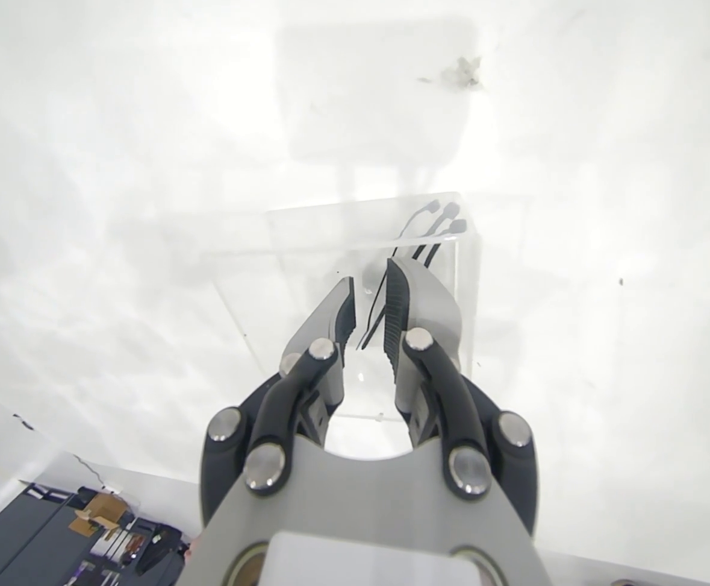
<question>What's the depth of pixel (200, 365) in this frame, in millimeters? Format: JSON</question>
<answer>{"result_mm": 214}</answer>
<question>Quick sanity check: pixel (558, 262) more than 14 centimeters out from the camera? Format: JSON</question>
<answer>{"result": false}</answer>
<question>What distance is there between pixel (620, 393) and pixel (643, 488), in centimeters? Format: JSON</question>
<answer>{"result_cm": 10.8}</answer>
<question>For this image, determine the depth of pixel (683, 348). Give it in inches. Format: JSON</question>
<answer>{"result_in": 4.6}</answer>
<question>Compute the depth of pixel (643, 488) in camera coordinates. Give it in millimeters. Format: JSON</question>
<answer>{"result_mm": 183}</answer>
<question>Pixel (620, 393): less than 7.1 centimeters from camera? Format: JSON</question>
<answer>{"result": false}</answer>
